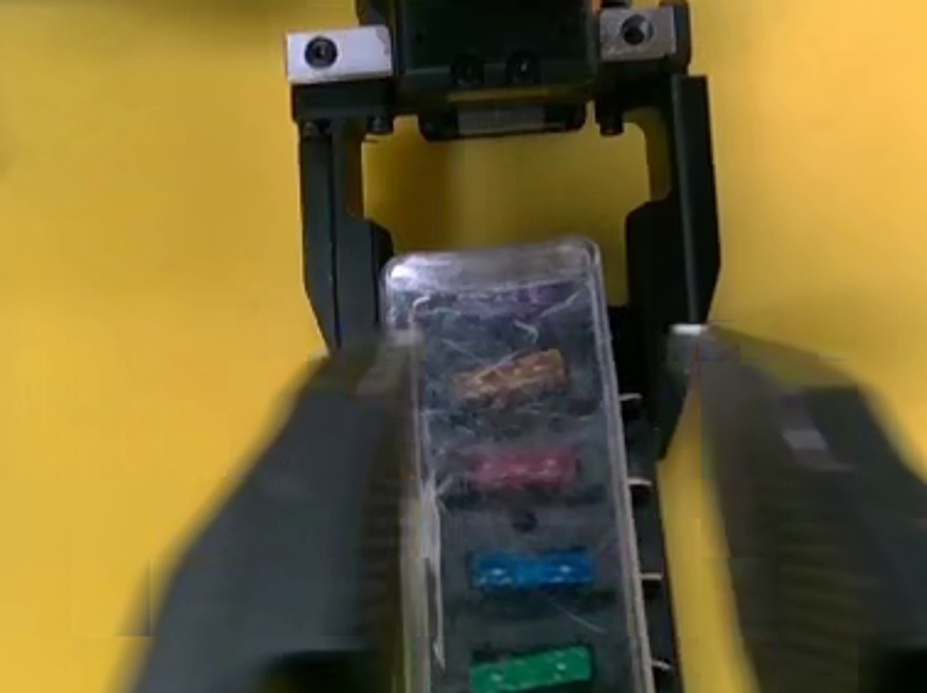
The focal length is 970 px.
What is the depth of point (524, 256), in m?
0.162
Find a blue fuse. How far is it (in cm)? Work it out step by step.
Location: (495, 571)
Endpoints: (472, 572), (590, 568)
Span in the image = sqrt((590 - 472)^2 + (572 - 568)^2) = 118 px
Physical span: about 1.8 cm
Depth = focal length * physical span / span in the image = 970 * 1.8 / 118 = 14.8 cm
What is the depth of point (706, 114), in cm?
18.5
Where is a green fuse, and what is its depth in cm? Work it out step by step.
Location: (544, 669)
Endpoints: (471, 683), (590, 661)
Span in the image = sqrt((590 - 471)^2 + (683 - 661)^2) = 121 px
Physical span: about 1.8 cm
Depth = focal length * physical span / span in the image = 970 * 1.8 / 121 = 14.4 cm
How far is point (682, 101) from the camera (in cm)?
18.4
